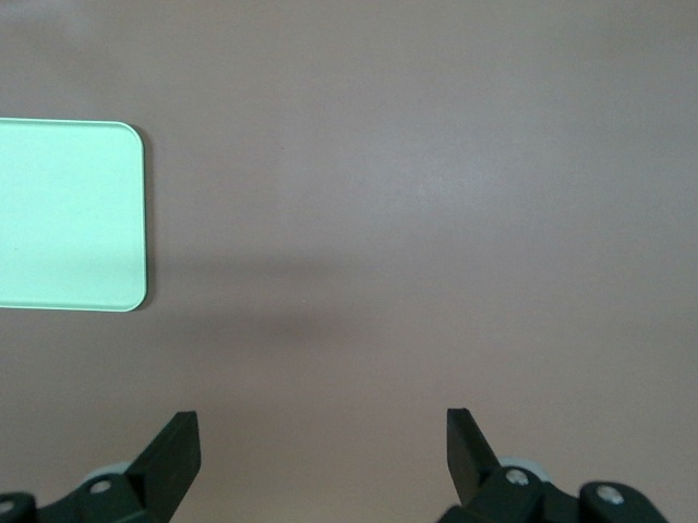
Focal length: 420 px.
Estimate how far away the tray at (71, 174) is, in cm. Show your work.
Physical size ≈ 26.6 cm
Opposite edges: (73, 121), (73, 308)
Size in pixels = 308 − 121 = 187 px
Depth = focal length × physical size / size in pixels = 420 × 26.6 / 187 = 59.7 cm
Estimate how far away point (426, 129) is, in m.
0.576
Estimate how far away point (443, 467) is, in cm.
63.7
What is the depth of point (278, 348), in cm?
61.8
